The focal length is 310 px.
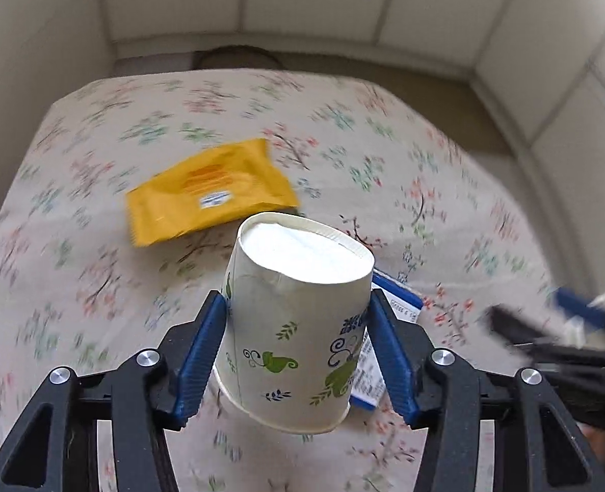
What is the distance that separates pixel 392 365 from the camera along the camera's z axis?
8.2 cm

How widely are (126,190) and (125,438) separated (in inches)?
9.45

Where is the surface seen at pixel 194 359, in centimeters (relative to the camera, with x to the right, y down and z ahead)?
(-2.9, 3.1, 7.7)

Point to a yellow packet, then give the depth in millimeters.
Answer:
(211,193), 234 millimeters

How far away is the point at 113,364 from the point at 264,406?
144 millimetres

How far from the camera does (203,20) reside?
2.156ft

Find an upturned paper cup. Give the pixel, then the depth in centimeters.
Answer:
(293,326), 9.6 centimeters

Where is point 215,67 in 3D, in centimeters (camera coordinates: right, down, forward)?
(-23.8, -48.4, 73.7)

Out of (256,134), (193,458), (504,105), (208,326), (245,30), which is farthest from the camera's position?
(504,105)

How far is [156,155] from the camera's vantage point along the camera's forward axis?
10.12 inches

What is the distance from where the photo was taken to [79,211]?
0.731ft

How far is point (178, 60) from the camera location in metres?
0.742

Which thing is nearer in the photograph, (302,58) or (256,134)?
(256,134)

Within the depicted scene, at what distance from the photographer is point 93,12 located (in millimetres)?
492

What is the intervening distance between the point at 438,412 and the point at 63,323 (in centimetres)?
24.9

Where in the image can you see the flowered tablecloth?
(94, 285)

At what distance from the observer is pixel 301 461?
0.178 metres

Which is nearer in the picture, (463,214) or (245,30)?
(463,214)

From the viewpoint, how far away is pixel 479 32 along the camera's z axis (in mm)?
730

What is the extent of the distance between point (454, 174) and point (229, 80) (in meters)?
0.278

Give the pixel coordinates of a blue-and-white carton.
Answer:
(392,293)
